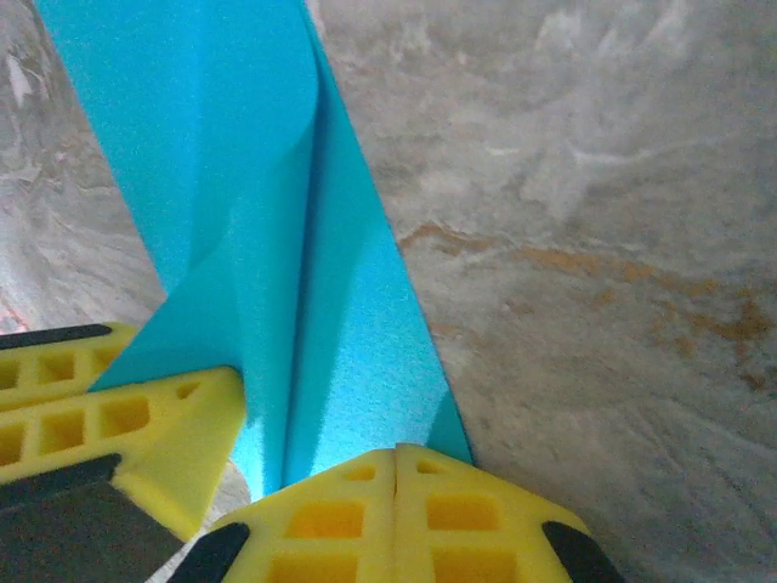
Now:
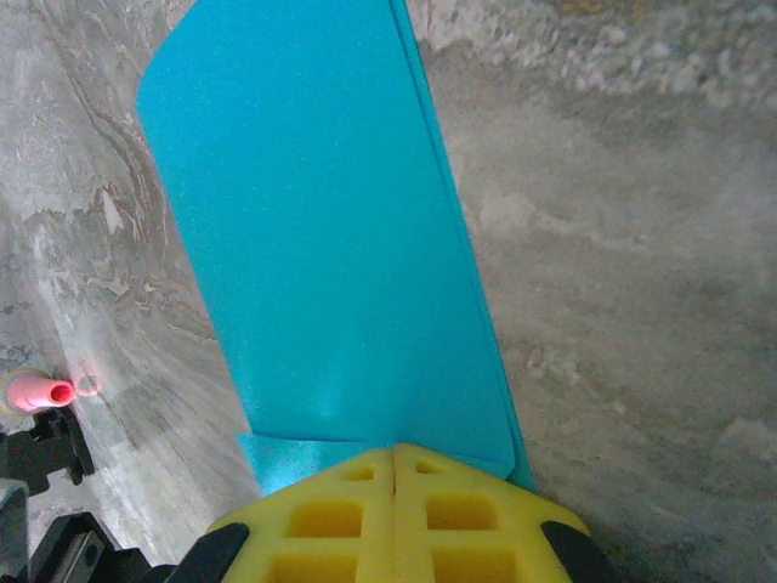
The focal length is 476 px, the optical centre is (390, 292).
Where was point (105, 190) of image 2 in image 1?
[10, 53]
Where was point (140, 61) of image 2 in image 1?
out of view
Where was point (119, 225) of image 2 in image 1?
[27, 91]
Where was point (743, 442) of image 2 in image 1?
[548, 41]
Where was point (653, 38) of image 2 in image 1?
out of view
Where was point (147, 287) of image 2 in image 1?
[59, 155]
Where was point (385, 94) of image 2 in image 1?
out of view
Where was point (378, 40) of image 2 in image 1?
out of view
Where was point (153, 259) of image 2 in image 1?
[63, 116]
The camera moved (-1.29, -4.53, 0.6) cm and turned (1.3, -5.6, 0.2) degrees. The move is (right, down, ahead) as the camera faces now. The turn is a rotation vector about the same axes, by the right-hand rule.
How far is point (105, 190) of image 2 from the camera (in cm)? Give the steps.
Match in image 1: (10, 53)
Lens distortion: small
Without the rotation = (10, 53) rotated by (-1.3, 5.6, -0.2) degrees = (84, 83)
Parallax in y = 83 - 190 = -107 px
Pixels from centre = 83 - 292 = -209 px
Depth = (focal length * move down - pixels from centre * move ahead) / parallax = (476 * (-4.53) - (-209) * 0.6) / (-107) = (-2156.28 - (-125.4)) / (-107) = -2030.88 / (-107) = 19.0 cm
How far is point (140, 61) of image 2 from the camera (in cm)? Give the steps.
Match in image 1: out of view, so can't triangulate
Depth ≈ 13.2 cm
